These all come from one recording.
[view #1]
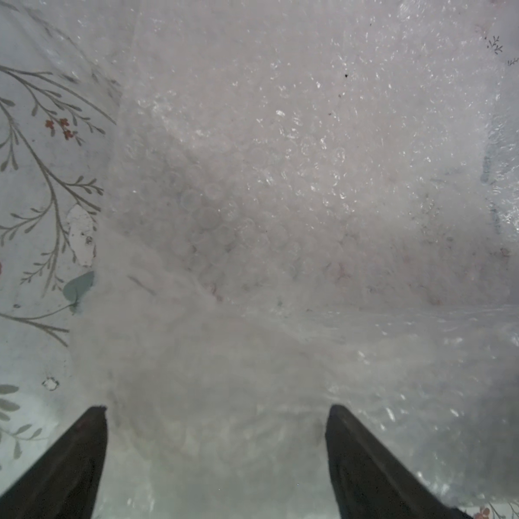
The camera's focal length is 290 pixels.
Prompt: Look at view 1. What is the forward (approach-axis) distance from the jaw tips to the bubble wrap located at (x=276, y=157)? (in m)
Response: 0.109 m

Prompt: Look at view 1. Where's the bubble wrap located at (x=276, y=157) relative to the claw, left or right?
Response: Right

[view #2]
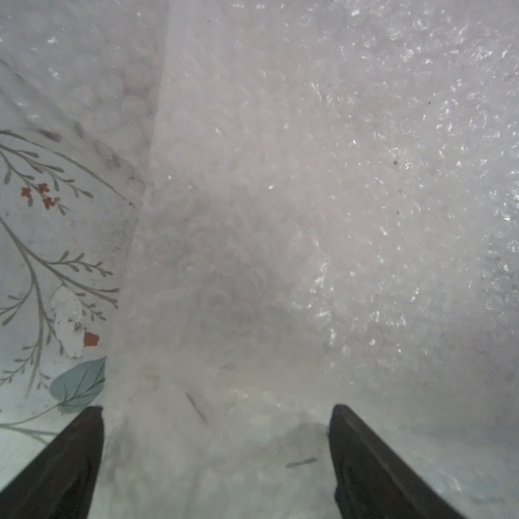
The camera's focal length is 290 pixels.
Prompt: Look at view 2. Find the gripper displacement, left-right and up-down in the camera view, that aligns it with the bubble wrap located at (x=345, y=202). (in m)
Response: 0.057 m right / 0.047 m up

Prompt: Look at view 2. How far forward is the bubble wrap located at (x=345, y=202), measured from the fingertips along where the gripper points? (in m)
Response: 0.072 m

